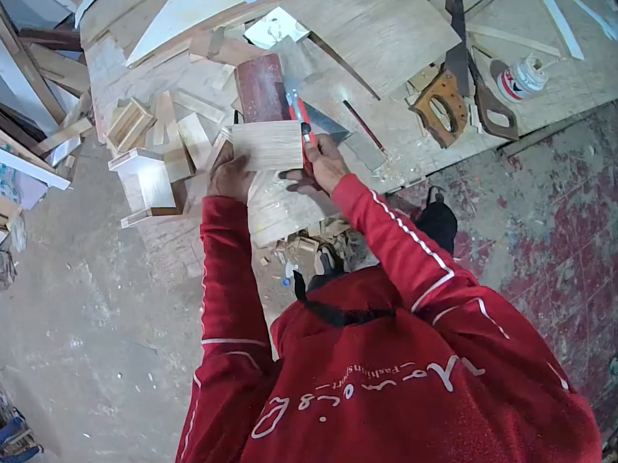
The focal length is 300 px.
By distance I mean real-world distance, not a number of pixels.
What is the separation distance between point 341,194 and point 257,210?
227 mm

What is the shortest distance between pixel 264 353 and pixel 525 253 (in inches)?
53.12

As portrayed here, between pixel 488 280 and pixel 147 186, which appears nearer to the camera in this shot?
pixel 147 186

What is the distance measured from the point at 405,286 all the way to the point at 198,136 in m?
0.489

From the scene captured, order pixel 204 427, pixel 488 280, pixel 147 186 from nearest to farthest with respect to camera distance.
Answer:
pixel 204 427, pixel 147 186, pixel 488 280

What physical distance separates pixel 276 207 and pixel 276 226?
0.041 m

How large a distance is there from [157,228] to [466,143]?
721 mm

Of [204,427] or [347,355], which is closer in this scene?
[204,427]

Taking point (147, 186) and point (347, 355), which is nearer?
point (347, 355)

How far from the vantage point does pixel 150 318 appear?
1.371 meters

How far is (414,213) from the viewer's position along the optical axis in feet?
3.830

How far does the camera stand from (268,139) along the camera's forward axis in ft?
1.572

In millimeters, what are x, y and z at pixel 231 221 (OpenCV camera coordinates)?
(-110, -16, 414)

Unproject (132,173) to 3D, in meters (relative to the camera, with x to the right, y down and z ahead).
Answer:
(-0.410, -0.147, 0.604)

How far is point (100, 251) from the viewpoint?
4.784 ft

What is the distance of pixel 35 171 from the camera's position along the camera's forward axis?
4.618 feet

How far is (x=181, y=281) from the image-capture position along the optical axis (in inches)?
24.31

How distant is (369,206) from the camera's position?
420 mm

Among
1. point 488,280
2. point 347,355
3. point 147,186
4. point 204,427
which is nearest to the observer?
point 204,427

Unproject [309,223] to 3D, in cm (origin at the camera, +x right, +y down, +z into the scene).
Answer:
(0.1, -1.7, 59.7)

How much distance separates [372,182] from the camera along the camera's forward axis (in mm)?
578

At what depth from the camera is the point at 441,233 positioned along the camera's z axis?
1093 millimetres

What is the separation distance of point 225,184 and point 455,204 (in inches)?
41.56
